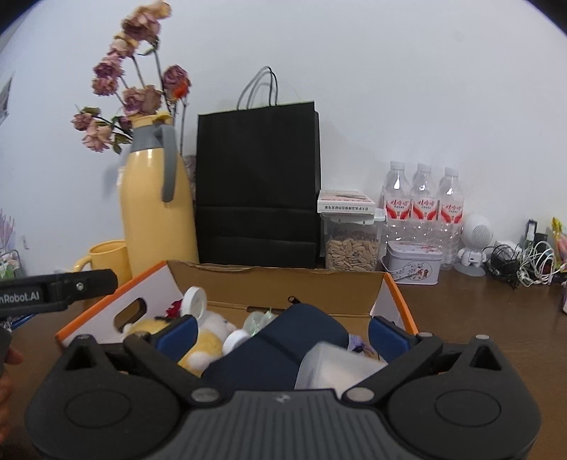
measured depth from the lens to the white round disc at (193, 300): 23 centimetres
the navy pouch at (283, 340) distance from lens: 21 centimetres
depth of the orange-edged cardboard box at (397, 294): 26 centimetres
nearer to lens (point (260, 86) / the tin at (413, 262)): The tin at (413, 262)
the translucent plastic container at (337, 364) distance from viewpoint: 16 centimetres
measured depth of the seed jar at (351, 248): 46 centimetres
